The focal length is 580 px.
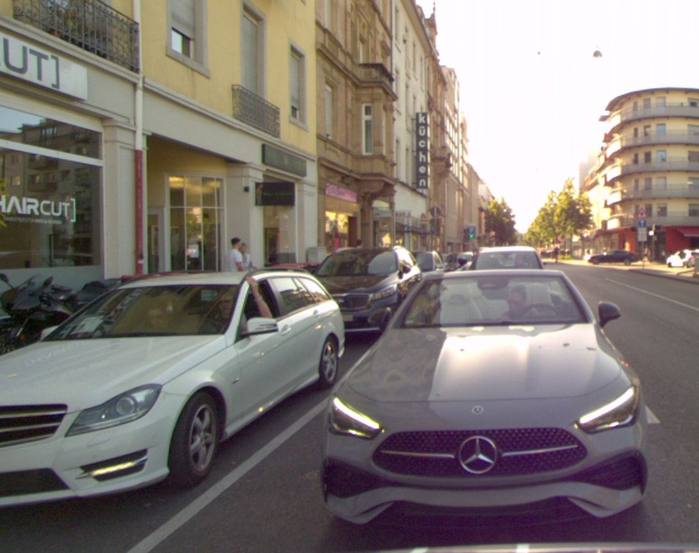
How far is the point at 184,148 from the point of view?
42.8ft

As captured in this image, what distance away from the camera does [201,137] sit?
44.5ft

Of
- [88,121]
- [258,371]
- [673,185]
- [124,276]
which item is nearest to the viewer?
[258,371]

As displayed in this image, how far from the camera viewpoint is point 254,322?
228 inches

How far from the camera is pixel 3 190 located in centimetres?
1356

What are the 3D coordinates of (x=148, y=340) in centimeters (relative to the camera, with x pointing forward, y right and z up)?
(621, -172, -58)

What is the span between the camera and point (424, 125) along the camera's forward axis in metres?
36.1

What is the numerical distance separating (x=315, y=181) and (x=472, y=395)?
56.9 ft

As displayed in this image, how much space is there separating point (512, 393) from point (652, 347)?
6.72 meters

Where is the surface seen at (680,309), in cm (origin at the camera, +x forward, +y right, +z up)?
(1340, 850, -91)

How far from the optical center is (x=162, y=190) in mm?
15171

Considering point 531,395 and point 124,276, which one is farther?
point 124,276

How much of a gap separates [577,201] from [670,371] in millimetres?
72496

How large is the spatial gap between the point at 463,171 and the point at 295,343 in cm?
6715

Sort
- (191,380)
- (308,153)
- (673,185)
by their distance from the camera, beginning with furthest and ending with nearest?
(673,185) → (308,153) → (191,380)

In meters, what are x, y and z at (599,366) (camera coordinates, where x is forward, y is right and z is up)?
(3.56, 1.64, -0.60)

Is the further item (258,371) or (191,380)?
(258,371)

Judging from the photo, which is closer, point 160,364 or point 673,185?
point 160,364

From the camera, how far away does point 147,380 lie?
4584mm

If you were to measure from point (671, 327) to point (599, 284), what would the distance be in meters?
13.3

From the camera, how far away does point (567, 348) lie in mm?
3796

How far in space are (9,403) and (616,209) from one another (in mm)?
70673

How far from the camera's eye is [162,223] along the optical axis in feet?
49.9
